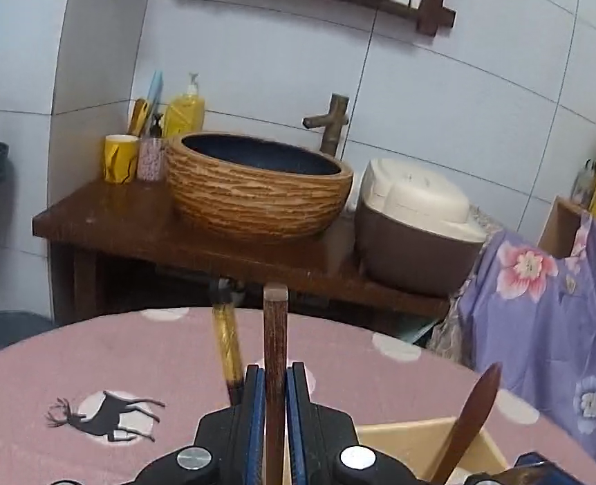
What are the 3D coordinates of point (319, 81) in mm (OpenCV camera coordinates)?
(59, -415, 1040)

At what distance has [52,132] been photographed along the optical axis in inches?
27.15

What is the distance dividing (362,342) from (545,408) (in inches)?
18.38

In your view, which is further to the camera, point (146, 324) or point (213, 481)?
point (146, 324)

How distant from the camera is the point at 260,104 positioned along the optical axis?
105.9 centimetres

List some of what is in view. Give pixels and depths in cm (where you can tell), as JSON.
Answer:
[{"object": "gold band", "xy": [228, 350]}, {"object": "cream plastic utensil basket", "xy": [419, 436], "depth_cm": 20.9}, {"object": "dark wooden chopstick", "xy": [273, 350], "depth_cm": 11.5}, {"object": "wooden spoon handle", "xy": [472, 416], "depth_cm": 20.2}]

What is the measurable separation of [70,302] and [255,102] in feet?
2.209

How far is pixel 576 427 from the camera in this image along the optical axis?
719 millimetres

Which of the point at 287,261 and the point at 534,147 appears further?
the point at 534,147

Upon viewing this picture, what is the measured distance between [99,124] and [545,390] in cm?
111.6

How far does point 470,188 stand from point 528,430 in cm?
83.5

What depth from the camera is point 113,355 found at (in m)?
0.412

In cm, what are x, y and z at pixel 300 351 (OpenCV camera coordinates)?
(0.4, 13.1, 50.3)

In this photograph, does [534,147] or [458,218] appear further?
[534,147]

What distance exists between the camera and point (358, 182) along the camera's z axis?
1.123 m

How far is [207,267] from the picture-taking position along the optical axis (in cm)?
71.0

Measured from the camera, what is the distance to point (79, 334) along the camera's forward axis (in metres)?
0.427

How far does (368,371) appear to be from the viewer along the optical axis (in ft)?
1.618
